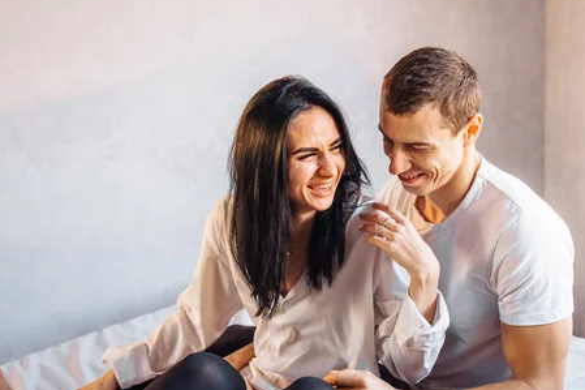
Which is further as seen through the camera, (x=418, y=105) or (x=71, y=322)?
(x=71, y=322)

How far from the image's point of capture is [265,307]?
59.3 inches

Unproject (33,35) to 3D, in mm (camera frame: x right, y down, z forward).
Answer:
(-668, -410, 2188)

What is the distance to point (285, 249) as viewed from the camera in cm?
146

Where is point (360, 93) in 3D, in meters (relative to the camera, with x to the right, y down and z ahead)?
(0.22, -0.33, 2.69)

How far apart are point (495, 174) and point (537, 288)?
0.78ft

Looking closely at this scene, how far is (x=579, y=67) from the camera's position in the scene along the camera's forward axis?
2.60m

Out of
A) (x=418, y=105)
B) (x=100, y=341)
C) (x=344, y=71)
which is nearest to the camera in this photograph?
(x=418, y=105)

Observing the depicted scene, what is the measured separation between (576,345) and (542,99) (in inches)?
47.9

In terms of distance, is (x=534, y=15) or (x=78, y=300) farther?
(x=534, y=15)

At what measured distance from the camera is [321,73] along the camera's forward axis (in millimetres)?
2606

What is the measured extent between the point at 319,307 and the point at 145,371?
40 cm

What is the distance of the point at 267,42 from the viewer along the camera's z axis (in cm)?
250

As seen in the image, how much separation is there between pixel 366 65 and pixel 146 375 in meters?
1.39

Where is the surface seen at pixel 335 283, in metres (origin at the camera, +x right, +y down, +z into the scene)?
(0.08, 0.16, 1.47)

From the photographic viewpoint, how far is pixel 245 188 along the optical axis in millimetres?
1440

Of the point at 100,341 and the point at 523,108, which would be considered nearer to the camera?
the point at 100,341

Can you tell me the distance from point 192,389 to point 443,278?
47cm

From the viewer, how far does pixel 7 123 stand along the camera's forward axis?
7.20ft

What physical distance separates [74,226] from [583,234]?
1.54 m

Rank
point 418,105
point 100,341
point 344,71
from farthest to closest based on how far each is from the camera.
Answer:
point 344,71, point 100,341, point 418,105

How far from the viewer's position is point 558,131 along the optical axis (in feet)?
9.24

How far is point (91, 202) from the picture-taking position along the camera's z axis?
235 cm
